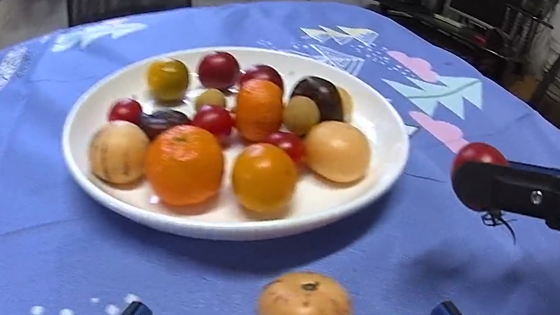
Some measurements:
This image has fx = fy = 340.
Query: For an arm entering from the right edge of the camera's view, which of the tan speckled fruit near 304,313 or the red tomato near 214,119 is first in line?
Result: the tan speckled fruit
Query: If I tell a helper to swap the big orange near 186,160 with the tan speckled fruit near 304,313, in which direction would they carry the tan speckled fruit near 304,313 across the image, right or left?
Result: left
Query: If the items were listed from top to bottom as they appear in the image, would the red tomato near 214,119 come after the tan speckled fruit near 304,313?
Result: no
Query: To get the big orange near 186,160 more centred, should the arm rotate the camera a bit left?
Result: yes
Query: In a coordinate system for this image where y increases upward, would the red tomato near 214,119 get a lower y value than the tan speckled fruit near 304,313?
Result: no
